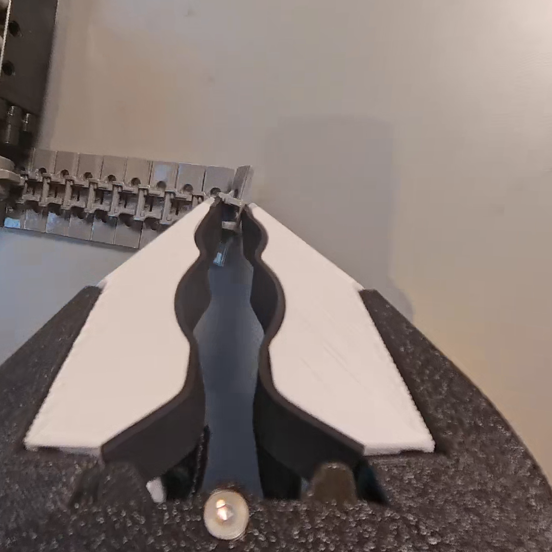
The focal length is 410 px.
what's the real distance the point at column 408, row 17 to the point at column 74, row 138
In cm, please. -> 14.5
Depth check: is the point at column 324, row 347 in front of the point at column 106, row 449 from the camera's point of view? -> No
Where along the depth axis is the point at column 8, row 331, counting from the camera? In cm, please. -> 18.1
